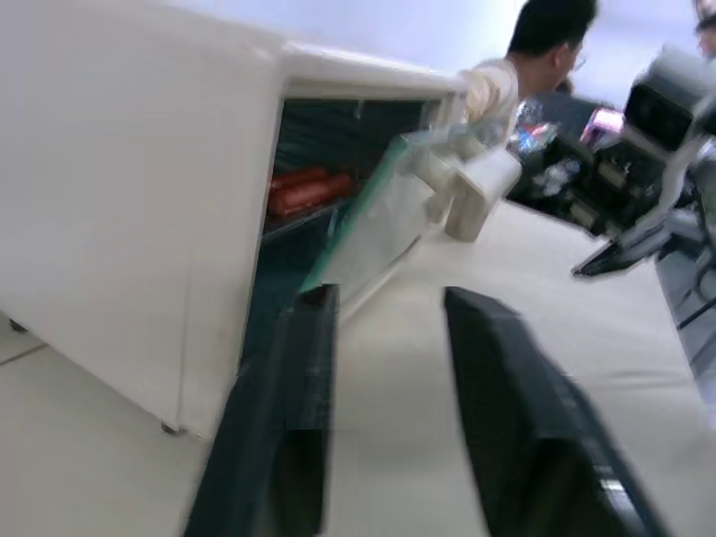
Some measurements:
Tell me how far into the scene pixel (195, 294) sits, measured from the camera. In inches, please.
Around 6.7 inches.
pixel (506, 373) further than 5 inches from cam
No.
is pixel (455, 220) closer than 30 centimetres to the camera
No.
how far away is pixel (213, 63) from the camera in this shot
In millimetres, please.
Around 135 millimetres.
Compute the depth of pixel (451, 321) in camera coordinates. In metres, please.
Around 0.089 metres.
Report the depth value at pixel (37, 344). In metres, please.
Around 0.253 metres.
